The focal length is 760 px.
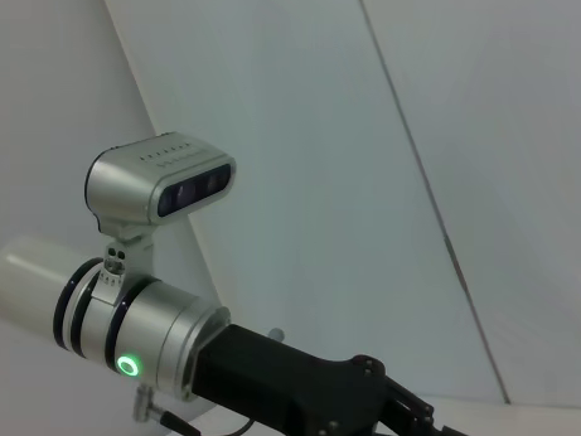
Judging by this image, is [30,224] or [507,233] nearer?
[507,233]

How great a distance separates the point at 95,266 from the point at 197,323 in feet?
0.25

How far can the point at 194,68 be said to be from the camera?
34.01 inches

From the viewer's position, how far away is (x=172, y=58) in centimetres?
88.9

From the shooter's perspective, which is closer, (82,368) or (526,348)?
(526,348)

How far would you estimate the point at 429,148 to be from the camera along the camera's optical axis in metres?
0.65

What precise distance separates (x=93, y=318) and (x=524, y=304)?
36.1cm

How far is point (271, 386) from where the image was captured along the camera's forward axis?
40.8 cm

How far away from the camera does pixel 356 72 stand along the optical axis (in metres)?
0.69

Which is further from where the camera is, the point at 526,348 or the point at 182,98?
the point at 182,98

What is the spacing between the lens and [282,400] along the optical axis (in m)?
0.41

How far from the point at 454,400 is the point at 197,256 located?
0.39 metres

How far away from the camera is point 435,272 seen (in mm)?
694

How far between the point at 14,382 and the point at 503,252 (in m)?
0.54

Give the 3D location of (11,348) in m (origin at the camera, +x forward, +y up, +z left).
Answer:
(0.836, -0.145, 0.309)

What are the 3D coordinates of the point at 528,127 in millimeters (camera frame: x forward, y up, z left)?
(574, 66, -174)

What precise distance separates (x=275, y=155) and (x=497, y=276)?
0.900 feet

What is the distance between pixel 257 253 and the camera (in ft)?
2.94

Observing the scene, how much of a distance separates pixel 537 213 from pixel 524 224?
0.02m

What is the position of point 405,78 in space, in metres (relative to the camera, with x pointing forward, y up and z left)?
(0.644, 0.115, -0.095)

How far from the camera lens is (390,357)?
78.1 centimetres
